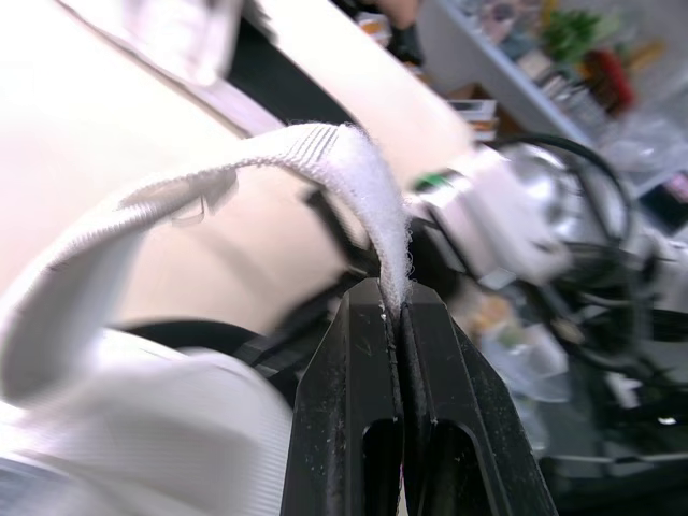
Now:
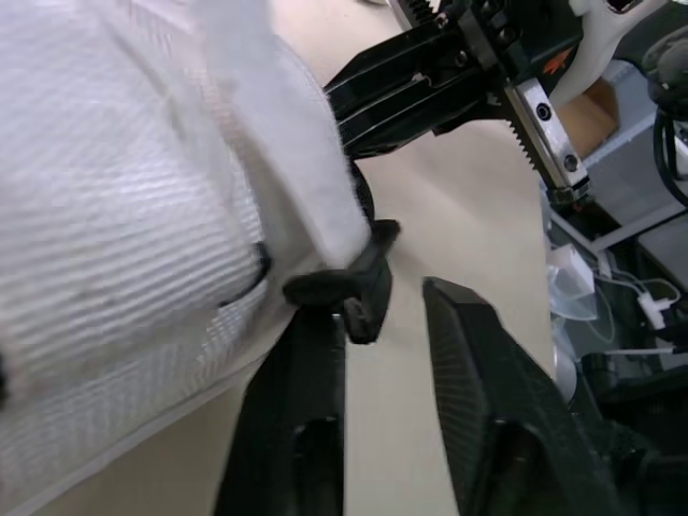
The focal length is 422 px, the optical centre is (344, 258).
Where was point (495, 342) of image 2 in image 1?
on the gripper
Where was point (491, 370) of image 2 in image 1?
on the gripper
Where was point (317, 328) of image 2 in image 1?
on the gripper
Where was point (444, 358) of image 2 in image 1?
on the gripper
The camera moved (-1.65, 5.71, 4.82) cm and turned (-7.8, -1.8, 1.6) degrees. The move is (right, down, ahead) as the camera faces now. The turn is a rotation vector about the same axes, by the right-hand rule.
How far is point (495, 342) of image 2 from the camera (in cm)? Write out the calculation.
In image 1: it moves with the camera, so can't triangulate
Estimated depth ≈ 7.0 cm
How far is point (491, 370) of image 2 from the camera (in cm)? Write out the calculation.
In image 1: it moves with the camera, so can't triangulate
Estimated depth ≈ 6.4 cm
